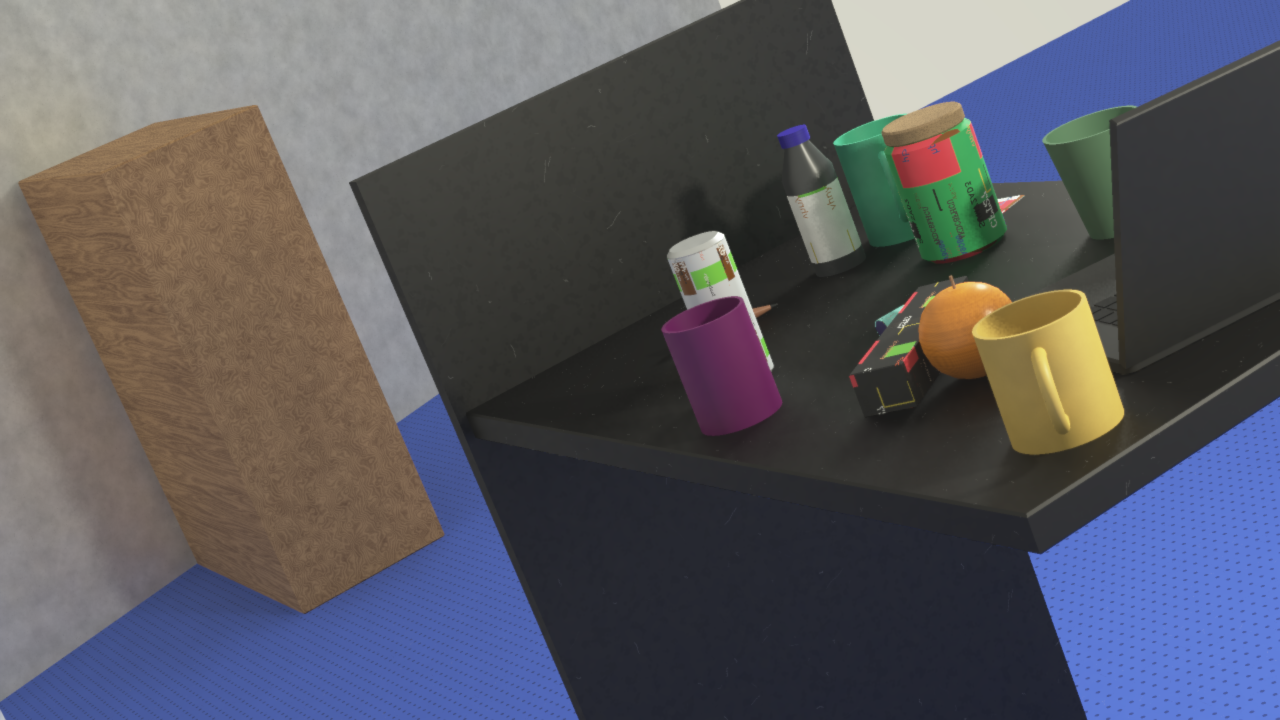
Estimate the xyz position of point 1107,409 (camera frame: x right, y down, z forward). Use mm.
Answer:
(316, 33, 1390)

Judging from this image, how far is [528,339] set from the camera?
210.8 centimetres

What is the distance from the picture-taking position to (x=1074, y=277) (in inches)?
66.92

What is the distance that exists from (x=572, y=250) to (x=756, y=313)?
0.786ft

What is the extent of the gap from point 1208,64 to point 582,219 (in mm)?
4506

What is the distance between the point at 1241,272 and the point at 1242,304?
0.03 m

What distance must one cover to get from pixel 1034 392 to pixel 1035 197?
0.69 m

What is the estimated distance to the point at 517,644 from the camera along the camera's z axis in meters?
3.87

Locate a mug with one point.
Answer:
[1048, 372]

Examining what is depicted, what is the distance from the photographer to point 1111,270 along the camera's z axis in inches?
66.15

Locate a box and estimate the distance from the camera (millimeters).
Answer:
[898, 360], 1582 millimeters

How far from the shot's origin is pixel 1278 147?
4.636 feet

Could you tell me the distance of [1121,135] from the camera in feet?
4.39

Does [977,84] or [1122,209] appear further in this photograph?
[977,84]

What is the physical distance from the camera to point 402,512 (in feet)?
15.12

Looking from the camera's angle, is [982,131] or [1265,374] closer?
[1265,374]

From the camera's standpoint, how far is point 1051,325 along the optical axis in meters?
1.36

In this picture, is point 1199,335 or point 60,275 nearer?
point 1199,335

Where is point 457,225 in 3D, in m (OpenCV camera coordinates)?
(-0.183, -0.135, 2.064)
